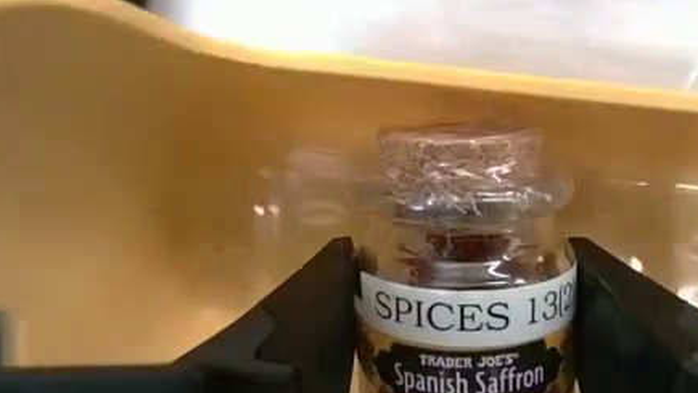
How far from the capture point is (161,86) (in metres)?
0.102

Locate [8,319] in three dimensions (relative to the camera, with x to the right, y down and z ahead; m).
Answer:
(-0.058, 0.021, 0.097)

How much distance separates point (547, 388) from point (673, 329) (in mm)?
24

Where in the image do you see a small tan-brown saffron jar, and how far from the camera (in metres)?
(465, 292), 0.077 metres

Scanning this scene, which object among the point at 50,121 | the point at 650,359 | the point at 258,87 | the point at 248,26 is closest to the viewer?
the point at 650,359

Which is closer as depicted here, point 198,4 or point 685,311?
point 685,311

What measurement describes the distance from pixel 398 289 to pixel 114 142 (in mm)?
62

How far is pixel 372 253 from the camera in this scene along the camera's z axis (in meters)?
0.087

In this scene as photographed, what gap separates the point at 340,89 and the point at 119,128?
4.3 cm

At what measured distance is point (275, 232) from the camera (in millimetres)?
130

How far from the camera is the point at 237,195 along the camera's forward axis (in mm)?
128

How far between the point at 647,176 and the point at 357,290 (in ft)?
0.238

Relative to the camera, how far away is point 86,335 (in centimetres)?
11.2

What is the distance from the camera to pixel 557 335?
0.265ft

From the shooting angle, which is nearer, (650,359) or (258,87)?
(650,359)

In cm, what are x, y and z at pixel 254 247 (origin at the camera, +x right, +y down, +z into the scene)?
(-2.2, 1.2, 13.1)

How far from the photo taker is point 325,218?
127 mm

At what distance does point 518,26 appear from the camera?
0.399 ft
